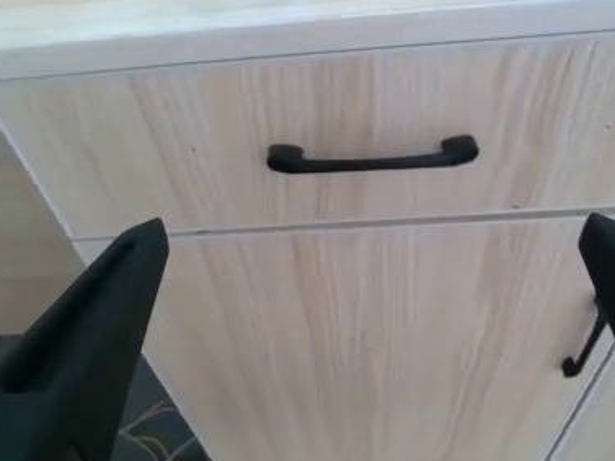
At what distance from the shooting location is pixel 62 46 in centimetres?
30.2

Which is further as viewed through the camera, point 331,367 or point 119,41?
point 331,367

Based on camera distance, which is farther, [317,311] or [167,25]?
[317,311]

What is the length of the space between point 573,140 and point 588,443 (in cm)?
57.7

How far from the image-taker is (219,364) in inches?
20.93

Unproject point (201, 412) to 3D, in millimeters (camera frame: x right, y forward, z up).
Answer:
(-122, 622, -213)

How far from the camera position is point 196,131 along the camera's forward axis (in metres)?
0.321

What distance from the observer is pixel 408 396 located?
0.590 metres

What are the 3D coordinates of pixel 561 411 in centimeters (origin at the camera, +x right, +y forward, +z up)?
(31.2, 62.7, -22.2)

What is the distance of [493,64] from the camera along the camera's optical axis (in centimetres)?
28.9

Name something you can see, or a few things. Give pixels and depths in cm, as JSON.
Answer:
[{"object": "drawer handle", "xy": [374, 165], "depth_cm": 31.7}]

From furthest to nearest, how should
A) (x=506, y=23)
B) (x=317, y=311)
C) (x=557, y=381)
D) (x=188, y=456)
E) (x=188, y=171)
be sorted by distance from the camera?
(x=188, y=456) > (x=557, y=381) > (x=317, y=311) > (x=188, y=171) > (x=506, y=23)

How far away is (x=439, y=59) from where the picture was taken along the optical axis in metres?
0.288

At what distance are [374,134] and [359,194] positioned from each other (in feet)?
0.162

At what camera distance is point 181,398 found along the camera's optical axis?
59.0cm

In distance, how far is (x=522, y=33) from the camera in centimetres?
28.1

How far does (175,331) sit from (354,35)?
12.31 inches

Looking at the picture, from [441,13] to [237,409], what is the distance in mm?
486
